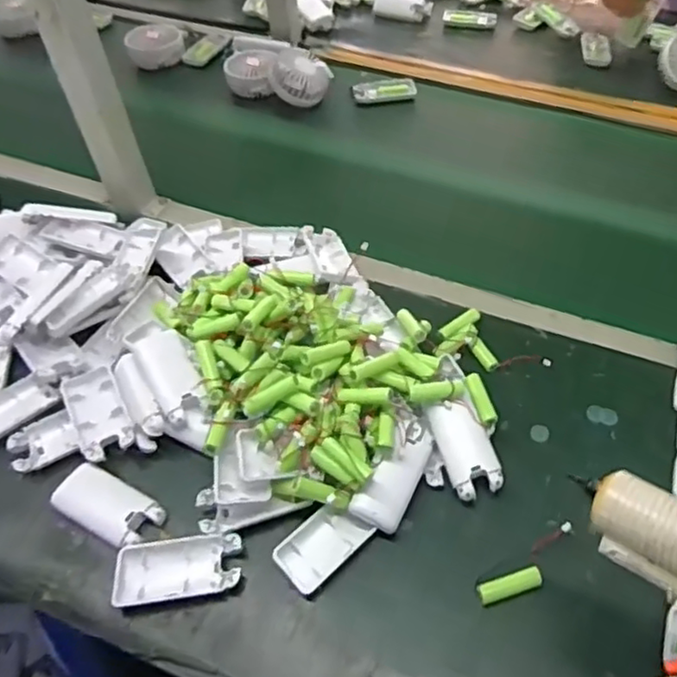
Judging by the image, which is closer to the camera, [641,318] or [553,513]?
[553,513]

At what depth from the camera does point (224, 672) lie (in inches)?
21.09

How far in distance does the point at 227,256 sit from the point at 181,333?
0.424 ft

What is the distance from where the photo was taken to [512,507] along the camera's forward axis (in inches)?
23.04

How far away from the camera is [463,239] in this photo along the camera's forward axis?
1245 mm

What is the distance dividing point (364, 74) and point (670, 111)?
0.50 m

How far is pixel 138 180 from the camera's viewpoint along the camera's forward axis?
850mm

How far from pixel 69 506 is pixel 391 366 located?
0.30 meters

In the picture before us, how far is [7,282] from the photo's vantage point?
76.7cm

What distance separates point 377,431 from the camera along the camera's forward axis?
0.59 meters

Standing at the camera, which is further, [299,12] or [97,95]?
[299,12]

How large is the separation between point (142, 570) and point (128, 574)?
10 millimetres

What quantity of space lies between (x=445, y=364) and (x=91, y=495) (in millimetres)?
335

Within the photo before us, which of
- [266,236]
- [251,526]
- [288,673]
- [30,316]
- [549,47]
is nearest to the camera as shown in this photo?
[288,673]

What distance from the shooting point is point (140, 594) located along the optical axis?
0.57m

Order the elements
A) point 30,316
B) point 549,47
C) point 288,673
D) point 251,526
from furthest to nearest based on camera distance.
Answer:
point 549,47, point 30,316, point 251,526, point 288,673

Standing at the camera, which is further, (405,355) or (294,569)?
(405,355)

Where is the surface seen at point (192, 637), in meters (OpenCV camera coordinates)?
(-0.107, 0.226, 0.553)

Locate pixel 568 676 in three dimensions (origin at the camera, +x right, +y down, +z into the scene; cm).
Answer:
(17.5, 25.2, 51.0)

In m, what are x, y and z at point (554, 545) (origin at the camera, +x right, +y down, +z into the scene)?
(0.185, 0.173, 0.563)

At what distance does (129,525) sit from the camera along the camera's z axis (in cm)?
60.0

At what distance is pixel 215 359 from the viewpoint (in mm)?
657

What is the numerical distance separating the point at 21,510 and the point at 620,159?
985 millimetres
